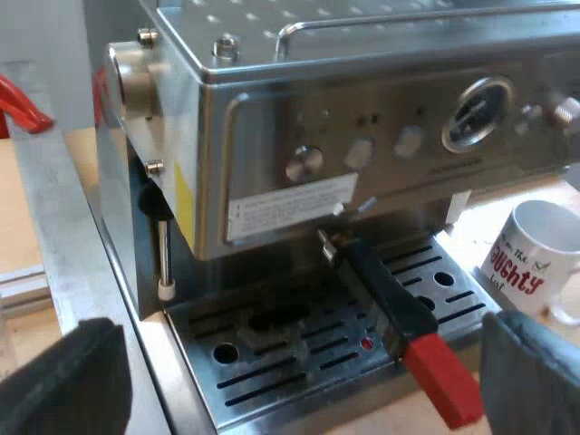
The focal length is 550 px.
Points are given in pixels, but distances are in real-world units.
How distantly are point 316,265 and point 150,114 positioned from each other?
263mm

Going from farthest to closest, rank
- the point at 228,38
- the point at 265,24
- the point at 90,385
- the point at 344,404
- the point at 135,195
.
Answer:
the point at 344,404
the point at 135,195
the point at 265,24
the point at 228,38
the point at 90,385

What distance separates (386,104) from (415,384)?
0.290m

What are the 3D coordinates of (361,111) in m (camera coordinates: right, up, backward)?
(0.029, 0.055, -0.250)

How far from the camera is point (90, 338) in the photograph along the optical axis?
0.103m

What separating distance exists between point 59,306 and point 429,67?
34.2cm

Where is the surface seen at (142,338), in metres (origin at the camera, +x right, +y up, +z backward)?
(-0.121, -0.084, -0.431)

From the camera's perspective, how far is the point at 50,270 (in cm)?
46.7

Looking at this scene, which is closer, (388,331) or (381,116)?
(381,116)

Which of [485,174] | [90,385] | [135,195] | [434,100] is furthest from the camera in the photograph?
[135,195]

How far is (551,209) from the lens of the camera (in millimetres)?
574

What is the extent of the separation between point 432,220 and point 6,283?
1.309 feet

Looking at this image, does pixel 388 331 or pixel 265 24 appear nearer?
pixel 265 24

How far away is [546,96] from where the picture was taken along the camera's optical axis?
1.020 ft

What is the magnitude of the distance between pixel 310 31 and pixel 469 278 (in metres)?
0.348

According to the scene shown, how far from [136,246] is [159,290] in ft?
0.144

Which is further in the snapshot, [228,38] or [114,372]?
[228,38]

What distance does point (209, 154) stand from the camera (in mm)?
228

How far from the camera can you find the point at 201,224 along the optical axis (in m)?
0.253

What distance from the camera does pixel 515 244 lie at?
0.539 metres

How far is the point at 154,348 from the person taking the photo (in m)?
0.425

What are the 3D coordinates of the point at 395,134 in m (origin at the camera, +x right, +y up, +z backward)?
(0.049, 0.048, -0.273)

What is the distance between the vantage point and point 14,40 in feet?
2.163
